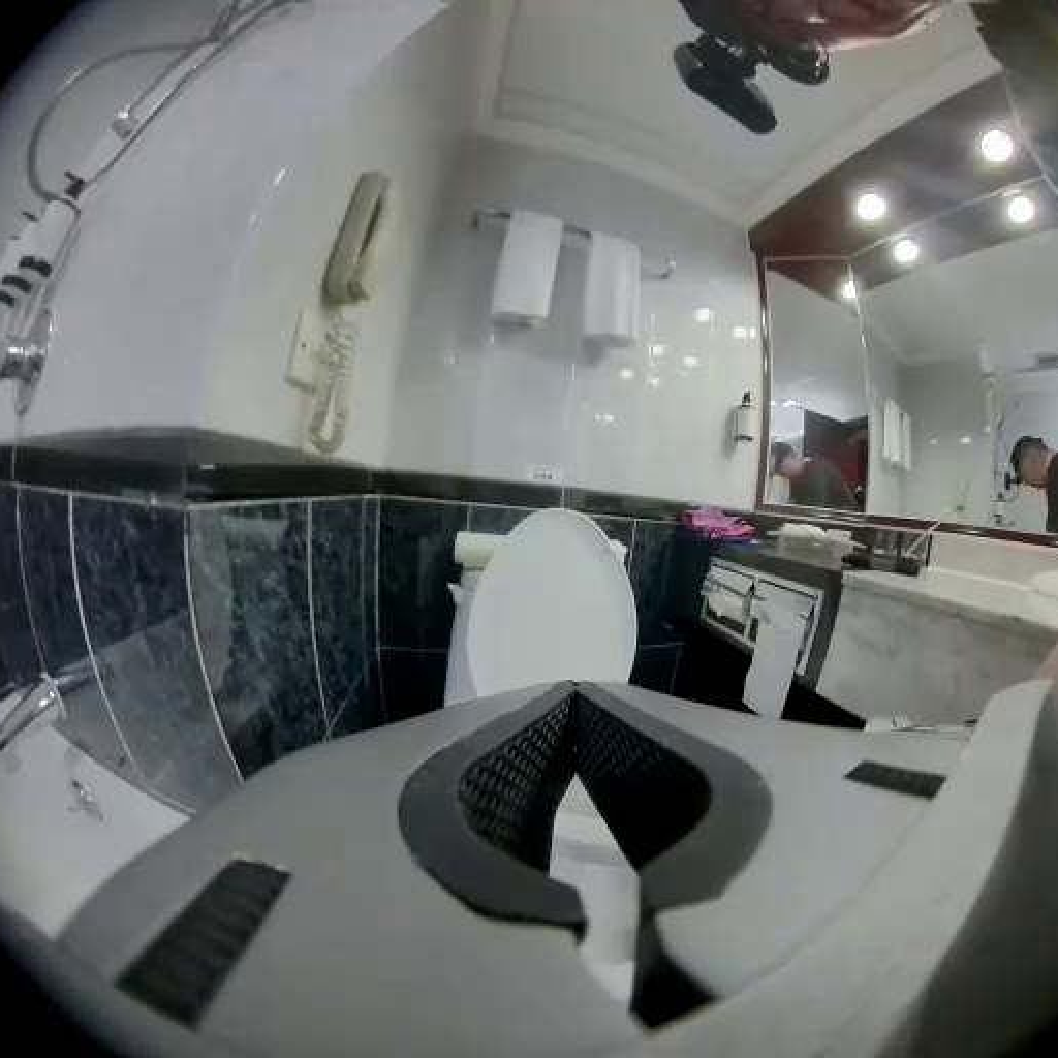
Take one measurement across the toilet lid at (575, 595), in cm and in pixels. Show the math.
Real span ≈ 32.8 cm
Endpoints: (473, 607), (631, 590)
Apparent span = √((631 − 473)² + (607 − 590)²) = 159 px
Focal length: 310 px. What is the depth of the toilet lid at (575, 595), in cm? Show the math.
Distance = focal length × real span ÷ apparent span = 310 × 32.8 ÷ 159 = 63.9 cm
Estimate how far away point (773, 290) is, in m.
0.941
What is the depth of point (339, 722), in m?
0.455
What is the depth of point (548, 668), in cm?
60.3
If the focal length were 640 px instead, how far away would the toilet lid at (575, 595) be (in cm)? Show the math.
Distance = focal length × real span ÷ apparent span = 640 × 32.8 ÷ 159 = 132.0 cm
